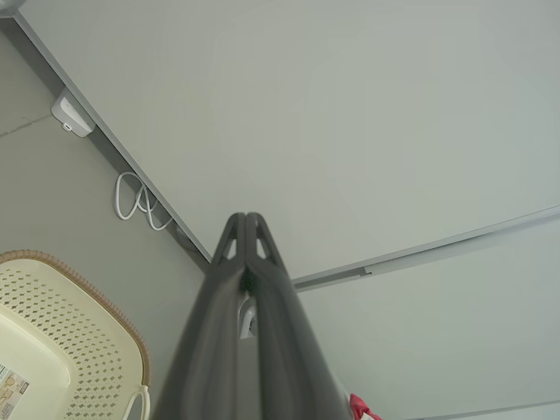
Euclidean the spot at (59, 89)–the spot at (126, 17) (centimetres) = 28
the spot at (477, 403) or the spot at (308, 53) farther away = spot at (477, 403)
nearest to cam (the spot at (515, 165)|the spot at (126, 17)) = spot at (126, 17)
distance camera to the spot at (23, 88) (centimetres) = 54
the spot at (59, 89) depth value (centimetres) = 63
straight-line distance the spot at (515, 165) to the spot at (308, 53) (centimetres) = 55
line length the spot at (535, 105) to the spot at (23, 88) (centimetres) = 108
